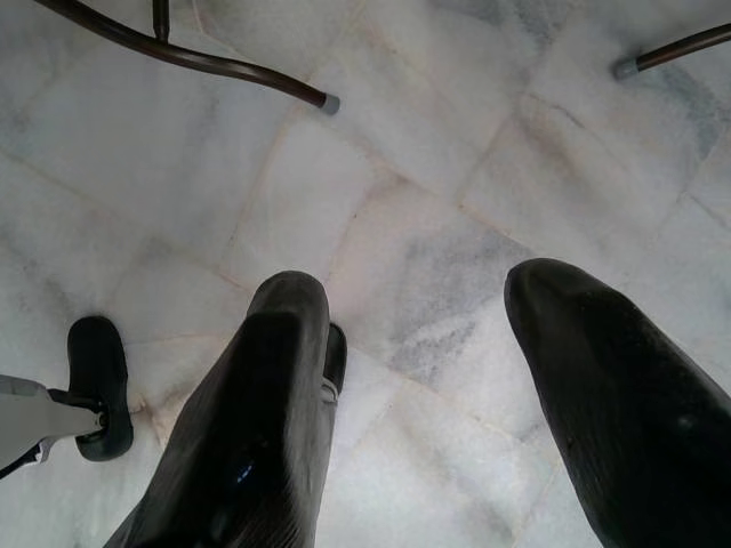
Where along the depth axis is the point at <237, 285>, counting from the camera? 657 millimeters.
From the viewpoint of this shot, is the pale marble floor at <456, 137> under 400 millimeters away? No.
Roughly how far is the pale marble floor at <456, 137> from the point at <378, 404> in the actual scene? 401 millimeters.
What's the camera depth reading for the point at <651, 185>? 690 millimeters.
